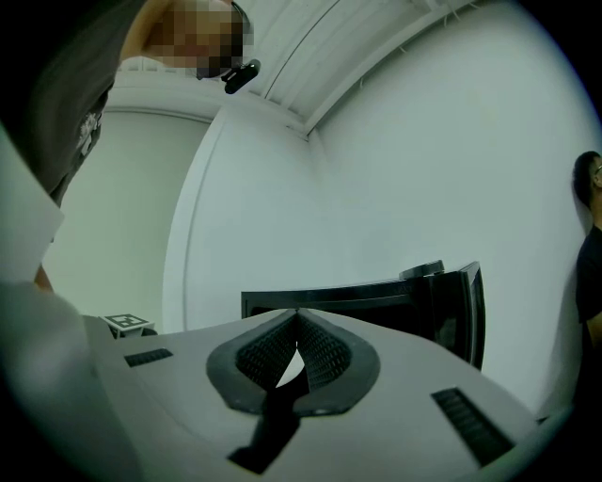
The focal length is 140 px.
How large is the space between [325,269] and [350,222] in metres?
0.400

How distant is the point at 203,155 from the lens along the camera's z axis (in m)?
0.763

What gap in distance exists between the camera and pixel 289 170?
1170mm

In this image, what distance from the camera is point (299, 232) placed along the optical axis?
1002 mm

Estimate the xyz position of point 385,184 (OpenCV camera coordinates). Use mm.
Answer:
(569, -364, 846)

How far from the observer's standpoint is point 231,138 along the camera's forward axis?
93.9 centimetres

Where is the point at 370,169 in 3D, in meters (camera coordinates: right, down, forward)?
(0.516, -0.514, 0.939)

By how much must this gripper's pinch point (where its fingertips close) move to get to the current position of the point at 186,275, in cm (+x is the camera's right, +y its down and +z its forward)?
(-53.1, 11.9, 44.8)

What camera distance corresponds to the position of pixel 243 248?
0.754 m

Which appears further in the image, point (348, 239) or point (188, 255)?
point (348, 239)

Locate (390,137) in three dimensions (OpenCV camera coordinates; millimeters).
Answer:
(649, -729, 797)

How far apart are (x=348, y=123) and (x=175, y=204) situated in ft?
5.361

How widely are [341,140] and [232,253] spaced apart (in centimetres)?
134.9

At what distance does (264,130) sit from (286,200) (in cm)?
83.8

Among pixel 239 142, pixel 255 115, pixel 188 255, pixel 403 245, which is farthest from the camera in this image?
pixel 255 115

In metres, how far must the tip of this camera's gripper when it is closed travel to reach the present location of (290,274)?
0.773

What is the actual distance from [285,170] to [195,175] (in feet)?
2.305

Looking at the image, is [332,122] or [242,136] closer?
[242,136]

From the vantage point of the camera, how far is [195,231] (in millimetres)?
634

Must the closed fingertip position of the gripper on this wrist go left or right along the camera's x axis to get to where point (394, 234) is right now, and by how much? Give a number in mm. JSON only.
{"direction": "right", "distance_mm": 585}

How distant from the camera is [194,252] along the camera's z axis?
604mm

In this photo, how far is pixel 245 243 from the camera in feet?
2.530

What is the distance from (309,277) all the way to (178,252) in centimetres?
77.0

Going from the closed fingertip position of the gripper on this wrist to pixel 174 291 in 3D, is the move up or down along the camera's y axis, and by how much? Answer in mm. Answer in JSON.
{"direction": "down", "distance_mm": 185}

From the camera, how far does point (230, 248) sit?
71.7 centimetres

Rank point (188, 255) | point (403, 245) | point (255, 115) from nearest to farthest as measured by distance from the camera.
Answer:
1. point (188, 255)
2. point (403, 245)
3. point (255, 115)

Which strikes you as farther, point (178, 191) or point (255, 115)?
point (255, 115)
